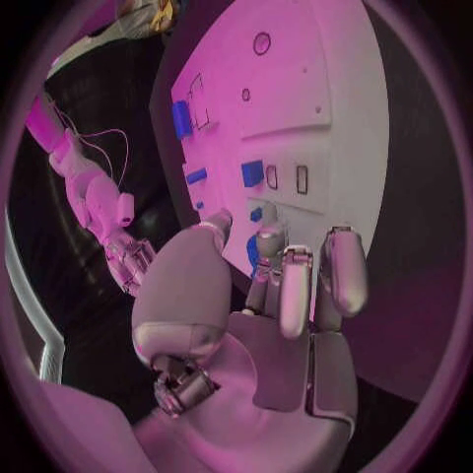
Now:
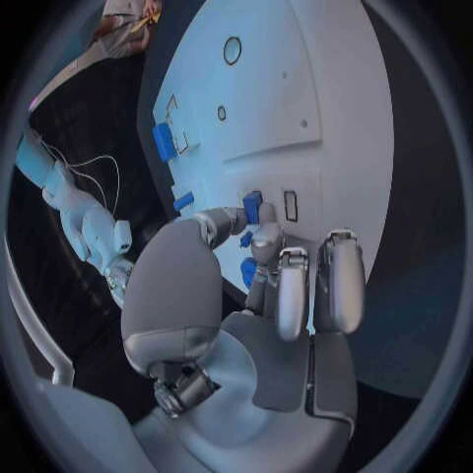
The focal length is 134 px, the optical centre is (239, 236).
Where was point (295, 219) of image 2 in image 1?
[305, 191]
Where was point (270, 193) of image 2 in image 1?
[284, 168]
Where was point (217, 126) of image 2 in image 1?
[239, 106]
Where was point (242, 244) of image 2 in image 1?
[252, 217]
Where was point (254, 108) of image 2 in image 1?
[276, 93]
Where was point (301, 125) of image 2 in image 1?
[315, 110]
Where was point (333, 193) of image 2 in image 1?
[339, 170]
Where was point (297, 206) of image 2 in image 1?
[307, 179]
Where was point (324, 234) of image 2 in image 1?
[330, 208]
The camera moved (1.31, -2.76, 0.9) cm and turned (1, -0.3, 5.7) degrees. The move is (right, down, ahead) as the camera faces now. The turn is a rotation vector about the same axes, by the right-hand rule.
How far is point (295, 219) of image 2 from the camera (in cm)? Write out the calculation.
Match in image 1: (305, 191)
Lens distortion: too large to triangulate
Estimated depth ≈ 11.4 cm
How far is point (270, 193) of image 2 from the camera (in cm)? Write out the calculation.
Match in image 1: (284, 168)
Lens distortion: too large to triangulate
Estimated depth ≈ 12.3 cm
